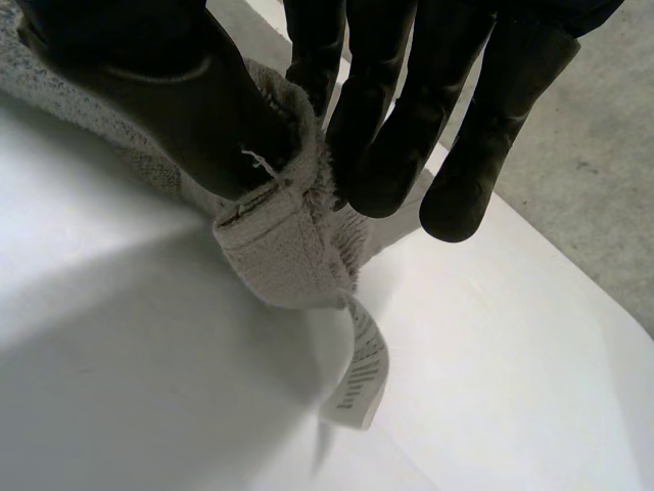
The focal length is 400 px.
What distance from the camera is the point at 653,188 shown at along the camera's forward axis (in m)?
0.533

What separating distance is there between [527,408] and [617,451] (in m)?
0.089

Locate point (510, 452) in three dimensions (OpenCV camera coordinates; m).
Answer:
(0.091, 0.102, 0.194)

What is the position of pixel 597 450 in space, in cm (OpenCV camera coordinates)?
(16.8, 12.7, 24.4)

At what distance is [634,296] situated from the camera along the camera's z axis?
1.901 ft

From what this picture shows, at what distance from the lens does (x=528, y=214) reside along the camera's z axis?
0.612 meters

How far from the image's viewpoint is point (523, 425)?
216mm

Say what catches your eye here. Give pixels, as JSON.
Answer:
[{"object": "small label", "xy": [358, 382]}]

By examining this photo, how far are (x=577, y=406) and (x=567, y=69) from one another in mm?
466

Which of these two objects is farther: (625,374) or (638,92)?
(638,92)

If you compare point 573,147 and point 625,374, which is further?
point 573,147

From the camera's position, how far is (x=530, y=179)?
0.597m

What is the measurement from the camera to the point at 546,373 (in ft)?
0.884

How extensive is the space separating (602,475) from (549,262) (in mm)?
327

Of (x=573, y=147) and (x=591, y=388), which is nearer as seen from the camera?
(x=591, y=388)

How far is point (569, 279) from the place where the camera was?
1.678 ft

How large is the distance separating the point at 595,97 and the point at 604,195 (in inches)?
5.30

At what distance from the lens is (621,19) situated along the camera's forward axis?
0.499m
